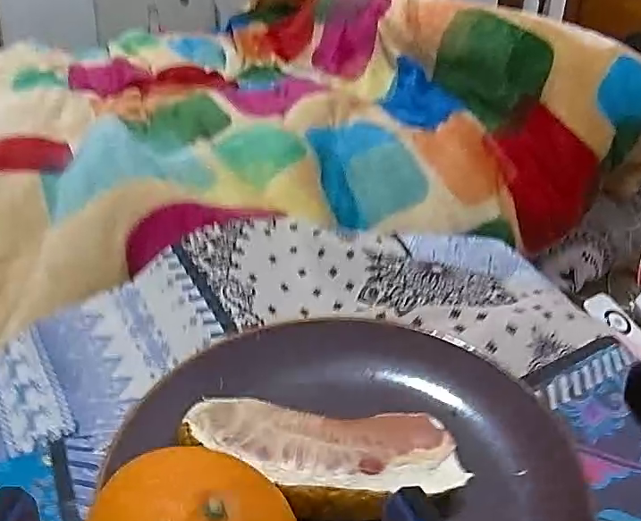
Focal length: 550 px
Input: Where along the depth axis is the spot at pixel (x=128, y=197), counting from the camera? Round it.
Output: 38cm
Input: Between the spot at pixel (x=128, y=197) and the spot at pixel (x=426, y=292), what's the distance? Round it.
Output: 22cm
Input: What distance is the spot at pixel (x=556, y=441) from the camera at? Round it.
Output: 22cm
